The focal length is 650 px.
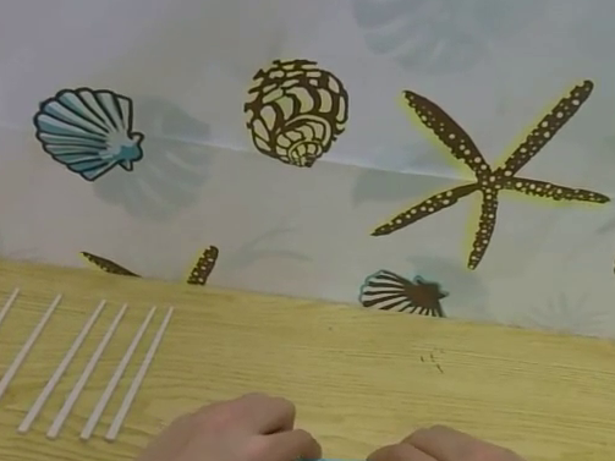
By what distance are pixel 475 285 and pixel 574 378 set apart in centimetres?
14.1

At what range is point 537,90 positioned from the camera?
50.5 cm

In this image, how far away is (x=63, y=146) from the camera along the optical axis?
1.876 ft

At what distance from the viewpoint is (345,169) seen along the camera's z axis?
0.569 meters

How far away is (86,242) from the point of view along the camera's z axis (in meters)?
0.659

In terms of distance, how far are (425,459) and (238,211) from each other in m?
0.328

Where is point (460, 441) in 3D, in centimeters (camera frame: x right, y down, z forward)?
(9.3, 14.3, 38.0)

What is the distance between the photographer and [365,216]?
23.72 inches

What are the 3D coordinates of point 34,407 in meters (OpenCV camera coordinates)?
(-0.228, 0.164, 0.534)

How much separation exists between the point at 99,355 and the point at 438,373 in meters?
0.319

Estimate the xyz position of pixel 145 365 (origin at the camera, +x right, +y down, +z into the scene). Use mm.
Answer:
(-147, 137, 584)

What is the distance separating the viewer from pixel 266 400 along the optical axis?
0.384m

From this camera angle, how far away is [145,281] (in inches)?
26.45

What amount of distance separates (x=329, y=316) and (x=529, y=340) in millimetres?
210

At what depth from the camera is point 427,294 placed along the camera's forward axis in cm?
65.8

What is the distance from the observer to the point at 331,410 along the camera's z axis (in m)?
0.563
